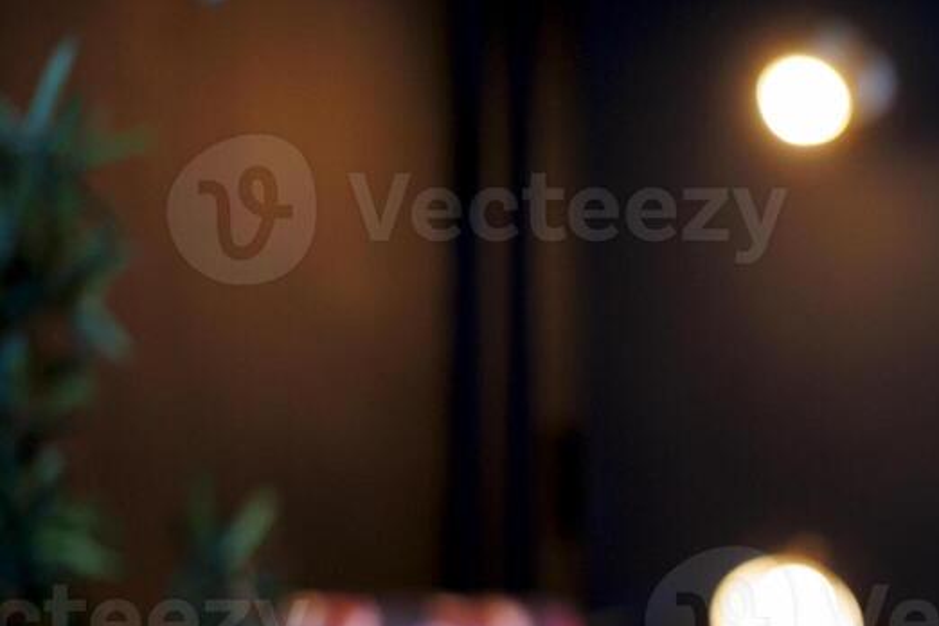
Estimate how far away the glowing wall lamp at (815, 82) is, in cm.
985.1
